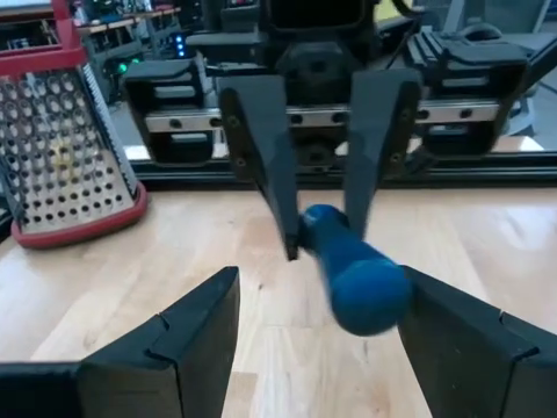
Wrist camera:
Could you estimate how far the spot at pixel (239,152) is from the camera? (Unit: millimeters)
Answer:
180
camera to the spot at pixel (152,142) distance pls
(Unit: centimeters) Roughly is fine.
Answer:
20
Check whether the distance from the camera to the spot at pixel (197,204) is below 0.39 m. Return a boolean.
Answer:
False
